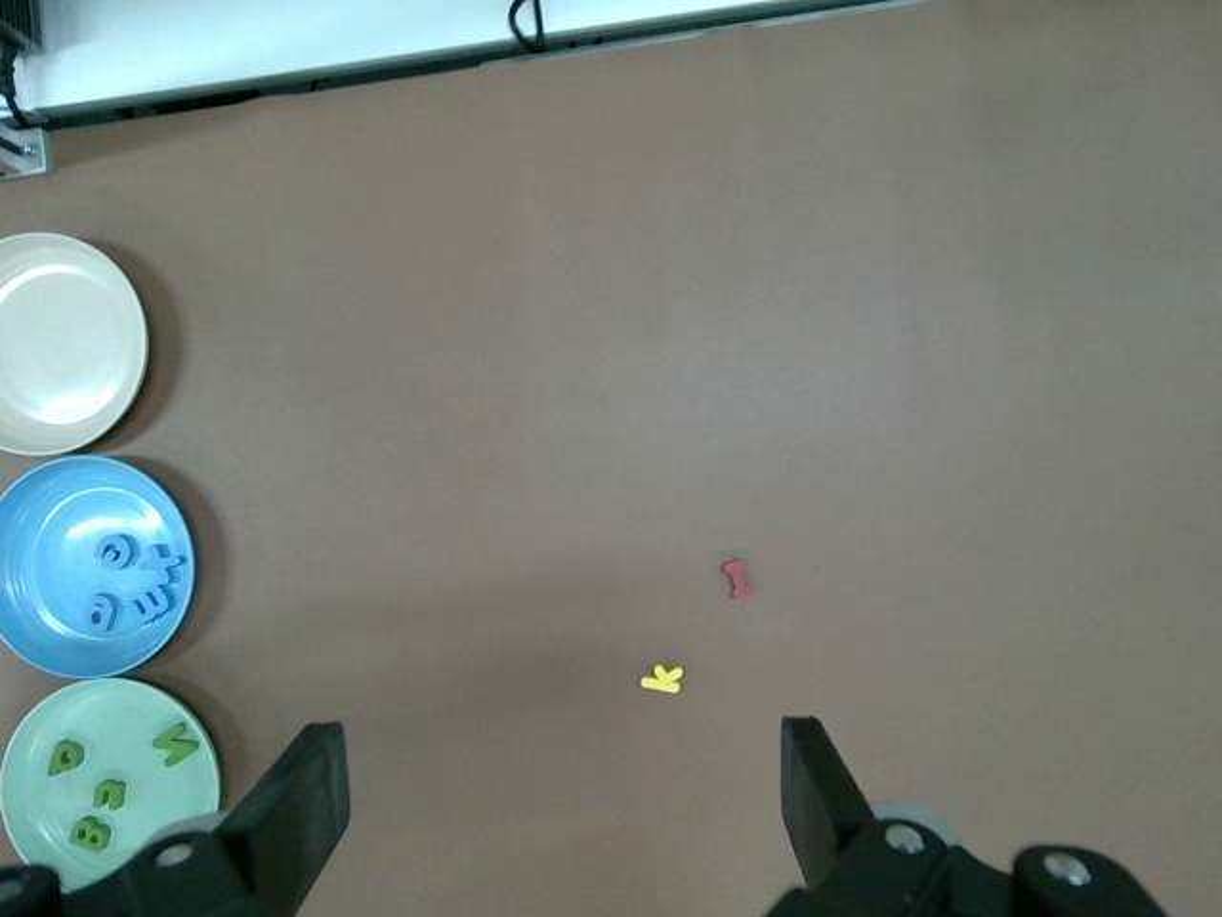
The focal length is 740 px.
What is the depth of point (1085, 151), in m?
0.625
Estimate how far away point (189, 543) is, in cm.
65.0
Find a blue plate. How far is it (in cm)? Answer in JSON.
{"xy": [96, 543], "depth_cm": 66.0}
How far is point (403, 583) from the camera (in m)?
0.656
